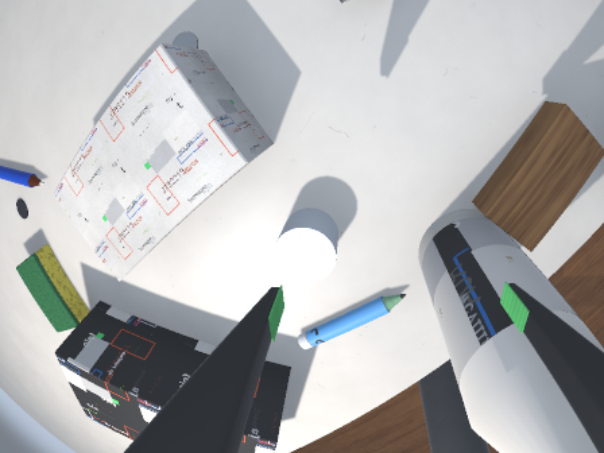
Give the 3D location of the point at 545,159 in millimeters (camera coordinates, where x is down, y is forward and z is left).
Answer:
(-39, 146, -139)

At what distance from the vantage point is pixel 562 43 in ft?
0.442

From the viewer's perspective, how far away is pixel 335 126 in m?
0.186

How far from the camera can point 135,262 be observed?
18.4cm

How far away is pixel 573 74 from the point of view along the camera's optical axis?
141mm

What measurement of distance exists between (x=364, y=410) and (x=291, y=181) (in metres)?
0.244

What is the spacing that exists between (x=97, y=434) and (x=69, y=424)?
10.2cm

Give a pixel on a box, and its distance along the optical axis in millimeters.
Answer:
(158, 155), 153 millimeters

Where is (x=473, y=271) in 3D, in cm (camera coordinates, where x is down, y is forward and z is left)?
(2.2, 13.6, -8.0)

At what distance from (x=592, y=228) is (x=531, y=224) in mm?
86

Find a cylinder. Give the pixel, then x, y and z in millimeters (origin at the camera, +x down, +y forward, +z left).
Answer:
[308,246], at (11, 186, -3)

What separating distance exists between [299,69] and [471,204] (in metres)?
0.138

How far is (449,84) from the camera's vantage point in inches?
6.44

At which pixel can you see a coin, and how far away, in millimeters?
[186,39], 174 millimeters

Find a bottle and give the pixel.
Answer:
[510,364]

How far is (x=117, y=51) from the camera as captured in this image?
0.184m

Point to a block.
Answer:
(539, 174)

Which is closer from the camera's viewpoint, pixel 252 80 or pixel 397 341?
pixel 252 80

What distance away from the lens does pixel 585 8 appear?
119mm

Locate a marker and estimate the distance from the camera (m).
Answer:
(349, 321), 0.229 m

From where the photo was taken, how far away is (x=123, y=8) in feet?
0.561

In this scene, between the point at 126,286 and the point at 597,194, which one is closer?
the point at 597,194
